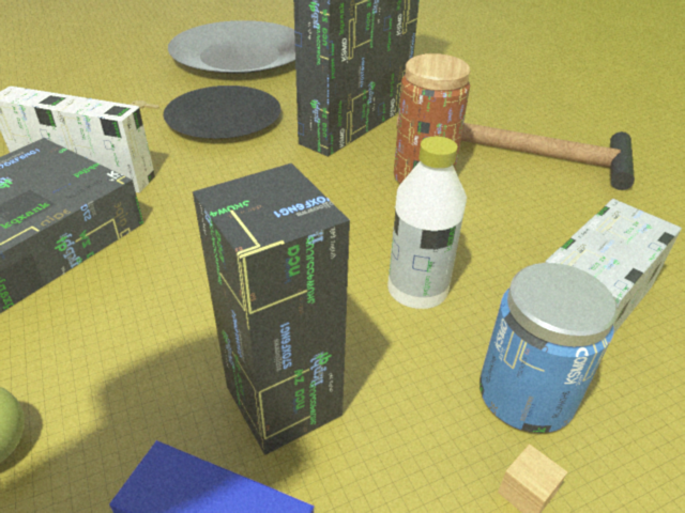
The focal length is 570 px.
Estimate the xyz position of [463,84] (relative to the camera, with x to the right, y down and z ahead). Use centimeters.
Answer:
(13.3, -18.8, 62.7)

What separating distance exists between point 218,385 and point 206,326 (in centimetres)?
7.0

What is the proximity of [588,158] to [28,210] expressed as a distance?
662 millimetres

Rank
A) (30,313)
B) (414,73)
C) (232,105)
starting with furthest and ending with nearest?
(232,105)
(414,73)
(30,313)

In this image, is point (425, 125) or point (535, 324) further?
point (425, 125)

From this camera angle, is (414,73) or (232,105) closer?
(414,73)

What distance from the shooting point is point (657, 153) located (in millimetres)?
793

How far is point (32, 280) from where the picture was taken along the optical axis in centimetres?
55.2

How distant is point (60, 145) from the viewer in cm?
65.6

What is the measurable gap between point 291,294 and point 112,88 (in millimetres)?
721

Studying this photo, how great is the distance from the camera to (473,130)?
78.5 centimetres

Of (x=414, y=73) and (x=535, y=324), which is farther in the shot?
(x=414, y=73)

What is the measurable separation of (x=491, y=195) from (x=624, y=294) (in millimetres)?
268

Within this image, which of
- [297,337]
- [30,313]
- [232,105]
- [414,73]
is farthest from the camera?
[232,105]

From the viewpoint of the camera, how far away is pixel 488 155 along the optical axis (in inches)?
30.66

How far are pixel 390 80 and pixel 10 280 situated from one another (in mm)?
538

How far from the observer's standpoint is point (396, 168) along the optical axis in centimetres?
70.9

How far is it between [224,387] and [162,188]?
1.041 feet

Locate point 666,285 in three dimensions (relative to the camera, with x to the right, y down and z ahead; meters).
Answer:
(0.331, 0.030, 0.587)

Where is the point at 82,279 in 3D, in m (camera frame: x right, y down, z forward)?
(-0.260, 0.023, 0.575)

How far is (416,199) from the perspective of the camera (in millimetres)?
484

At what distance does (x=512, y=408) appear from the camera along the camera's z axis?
0.440m

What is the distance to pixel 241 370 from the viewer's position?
1.319 ft
